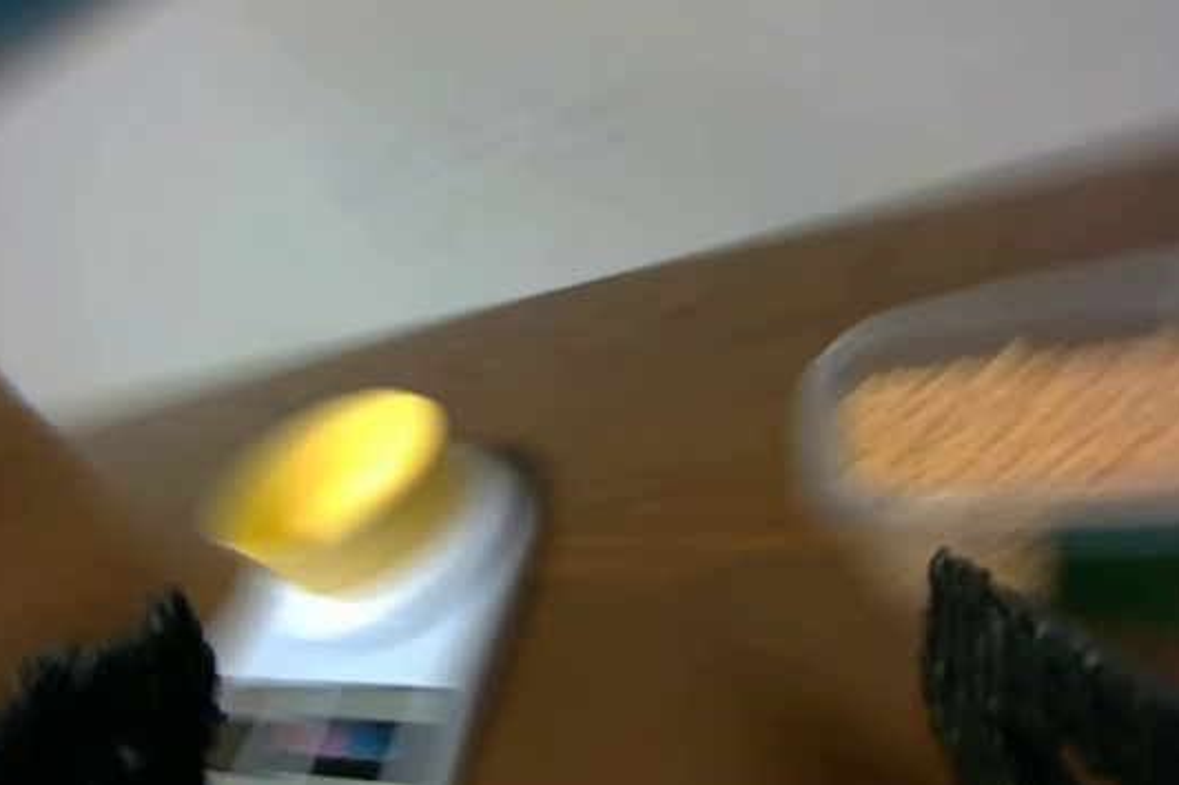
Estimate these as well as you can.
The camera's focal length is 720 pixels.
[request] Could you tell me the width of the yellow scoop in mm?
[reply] 105 millimeters.
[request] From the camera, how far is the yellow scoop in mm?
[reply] 319 millimeters.
